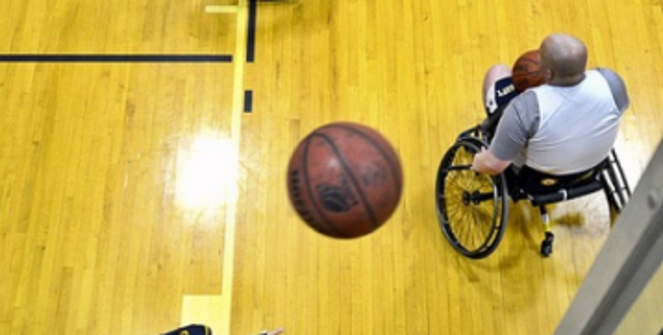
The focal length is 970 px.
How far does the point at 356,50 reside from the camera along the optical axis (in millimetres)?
5630

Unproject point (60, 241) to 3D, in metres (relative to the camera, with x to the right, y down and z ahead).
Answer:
(-1.40, 0.38, 5.00)

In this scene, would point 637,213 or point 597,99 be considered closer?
point 637,213

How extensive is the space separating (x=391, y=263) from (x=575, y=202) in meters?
1.02

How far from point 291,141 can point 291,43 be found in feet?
2.22

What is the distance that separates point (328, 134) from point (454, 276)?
143cm

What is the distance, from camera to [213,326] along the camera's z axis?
15.5ft

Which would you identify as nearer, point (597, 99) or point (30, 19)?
point (597, 99)

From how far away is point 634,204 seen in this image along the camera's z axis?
1360mm

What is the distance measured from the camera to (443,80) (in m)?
5.50

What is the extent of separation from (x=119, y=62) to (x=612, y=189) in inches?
111

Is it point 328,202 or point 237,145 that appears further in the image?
point 237,145

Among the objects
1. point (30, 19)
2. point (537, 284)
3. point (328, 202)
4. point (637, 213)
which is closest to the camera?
point (637, 213)

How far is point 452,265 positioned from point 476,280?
0.14 m

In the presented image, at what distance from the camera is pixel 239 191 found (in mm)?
5154

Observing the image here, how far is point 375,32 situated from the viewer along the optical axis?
5697 mm

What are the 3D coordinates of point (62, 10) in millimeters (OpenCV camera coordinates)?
(-1617, -944, 5833)

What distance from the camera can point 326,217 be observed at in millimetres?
3747

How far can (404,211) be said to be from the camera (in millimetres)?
5071

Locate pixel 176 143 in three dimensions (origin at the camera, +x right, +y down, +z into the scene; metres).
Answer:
(-0.85, -0.13, 5.31)

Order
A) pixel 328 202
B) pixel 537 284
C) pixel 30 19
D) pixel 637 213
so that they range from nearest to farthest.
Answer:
pixel 637 213, pixel 328 202, pixel 537 284, pixel 30 19

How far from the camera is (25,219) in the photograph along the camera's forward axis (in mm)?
5071

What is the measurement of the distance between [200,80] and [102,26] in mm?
739
